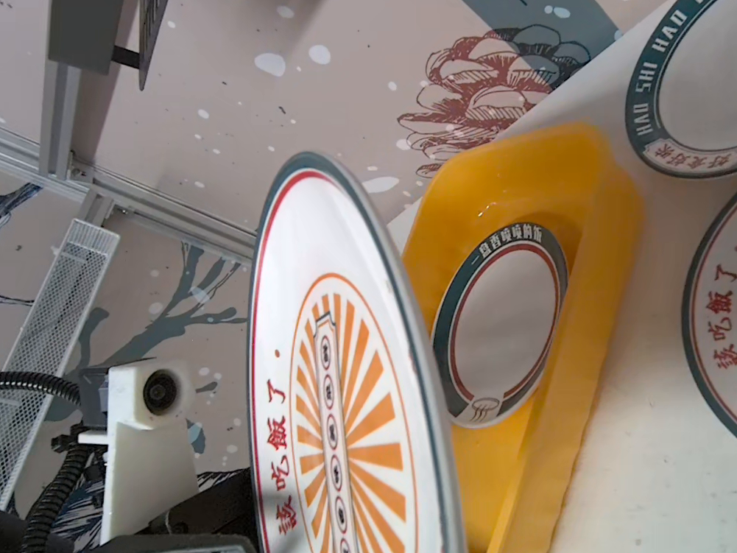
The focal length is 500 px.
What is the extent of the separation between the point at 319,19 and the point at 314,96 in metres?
0.097

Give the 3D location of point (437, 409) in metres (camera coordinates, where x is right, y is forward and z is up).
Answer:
(0.013, 0.085, -0.022)

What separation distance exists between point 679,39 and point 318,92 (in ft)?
1.285

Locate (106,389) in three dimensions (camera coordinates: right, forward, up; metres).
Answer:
(-0.124, 0.269, -0.053)

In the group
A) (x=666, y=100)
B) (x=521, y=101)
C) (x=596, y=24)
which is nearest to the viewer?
(x=666, y=100)

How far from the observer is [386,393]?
0.134 metres

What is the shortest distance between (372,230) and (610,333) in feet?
0.930

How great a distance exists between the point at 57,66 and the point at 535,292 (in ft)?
1.774

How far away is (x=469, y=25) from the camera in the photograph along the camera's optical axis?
19.57 inches

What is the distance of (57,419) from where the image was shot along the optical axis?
0.723 m

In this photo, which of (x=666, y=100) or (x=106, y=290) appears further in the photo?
(x=106, y=290)

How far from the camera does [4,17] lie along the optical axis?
62.0cm

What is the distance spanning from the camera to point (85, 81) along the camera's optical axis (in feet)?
2.165

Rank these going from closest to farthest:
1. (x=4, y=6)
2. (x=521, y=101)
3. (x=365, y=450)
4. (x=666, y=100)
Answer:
(x=365, y=450)
(x=666, y=100)
(x=521, y=101)
(x=4, y=6)

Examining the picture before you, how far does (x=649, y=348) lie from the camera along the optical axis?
1.010ft

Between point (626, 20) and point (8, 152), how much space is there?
790 mm

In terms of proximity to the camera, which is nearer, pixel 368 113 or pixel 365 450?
pixel 365 450

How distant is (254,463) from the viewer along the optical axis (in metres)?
0.244

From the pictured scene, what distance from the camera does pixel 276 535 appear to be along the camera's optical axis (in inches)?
8.82

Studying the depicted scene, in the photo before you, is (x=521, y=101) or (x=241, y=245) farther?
(x=241, y=245)

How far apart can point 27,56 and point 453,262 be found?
0.535 m

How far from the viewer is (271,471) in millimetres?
229

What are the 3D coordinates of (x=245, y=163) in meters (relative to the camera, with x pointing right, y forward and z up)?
(-0.164, 0.752, 0.148)
